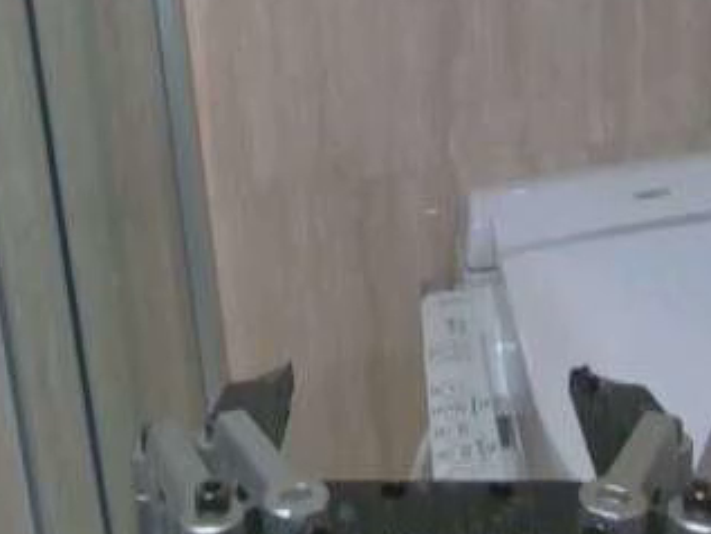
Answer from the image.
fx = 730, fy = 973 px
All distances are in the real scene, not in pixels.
A straight line from the point at (x=330, y=286) to the point at (x=247, y=30) would be thirty-two centimetres long.
The distance from the camera to the point at (x=642, y=68) is one hundred four centimetres.
The depth of the point at (x=351, y=77) is one hundred six centimetres.
From the lens, the point at (x=330, y=286) is about one hundred sixteen centimetres away.
